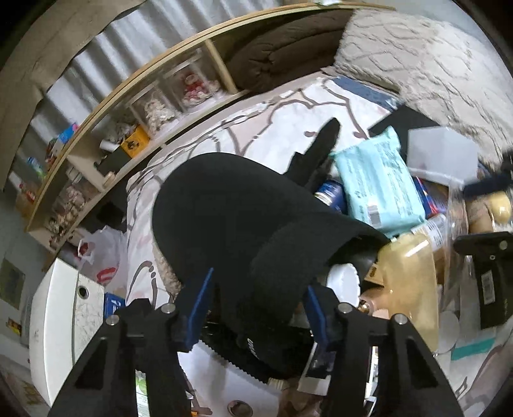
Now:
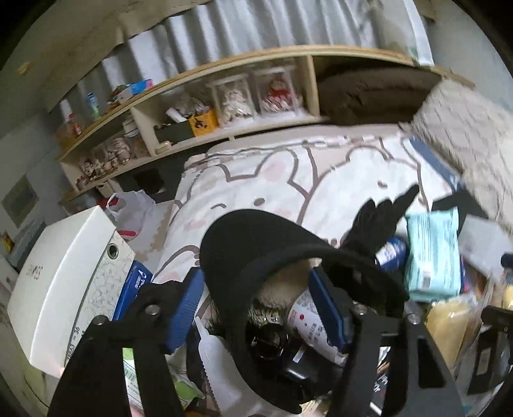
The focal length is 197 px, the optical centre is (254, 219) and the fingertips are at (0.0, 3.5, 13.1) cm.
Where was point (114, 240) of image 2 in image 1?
[80, 282]
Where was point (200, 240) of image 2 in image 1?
[150, 253]
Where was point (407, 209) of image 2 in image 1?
[332, 148]
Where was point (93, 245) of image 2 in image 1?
[63, 294]
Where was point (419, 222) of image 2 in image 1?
[347, 156]
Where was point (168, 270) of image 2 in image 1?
[133, 291]
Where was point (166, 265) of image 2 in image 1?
[132, 287]
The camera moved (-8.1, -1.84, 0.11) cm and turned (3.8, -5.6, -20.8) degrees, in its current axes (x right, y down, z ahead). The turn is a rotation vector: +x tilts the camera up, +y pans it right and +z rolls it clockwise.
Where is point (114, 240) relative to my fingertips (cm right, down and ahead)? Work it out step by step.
In image 1: (80, 282)
Lens distortion: too large to triangulate
Depth by eye ~ 25.9 cm
Right of the camera ~ -22.6 cm
Down from the camera ~ 3.4 cm
Offset = (right, down, depth) - fingertips = (-22.6, 3.4, 25.9) - (0.0, 3.5, 13.1) = (-22.6, -0.1, 12.8) cm
Between the fingers? no
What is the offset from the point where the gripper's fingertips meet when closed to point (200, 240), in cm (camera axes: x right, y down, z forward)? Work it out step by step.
In image 1: (150, 253)
Lens distortion: too large to triangulate
Depth by eye ~ 34.9 cm
Right of the camera ~ -9.8 cm
Down from the camera ~ 3.9 cm
Offset = (right, down, depth) - fingertips = (-9.8, 3.9, 34.9) - (0.0, 3.5, 13.1) = (-9.8, 0.4, 21.8) cm
Between the fingers? no
